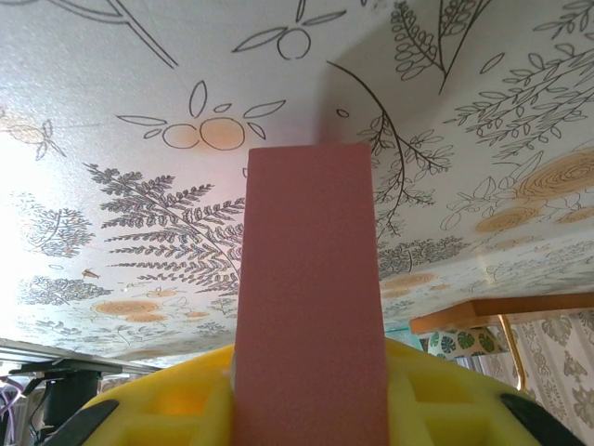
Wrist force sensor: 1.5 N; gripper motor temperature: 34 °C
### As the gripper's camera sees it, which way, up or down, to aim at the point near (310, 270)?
It's up.

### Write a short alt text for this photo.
A reddish-pink block held by a yellow gripper in front of a pale surface printed with line-drawn plants.

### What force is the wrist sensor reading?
The wrist force sensor reads 1.5 N.

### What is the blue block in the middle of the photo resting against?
The block in the middle is a dull reddish-pink rather than blue, and it appears to be held in the yellow gripper.

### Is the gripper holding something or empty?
Holding something

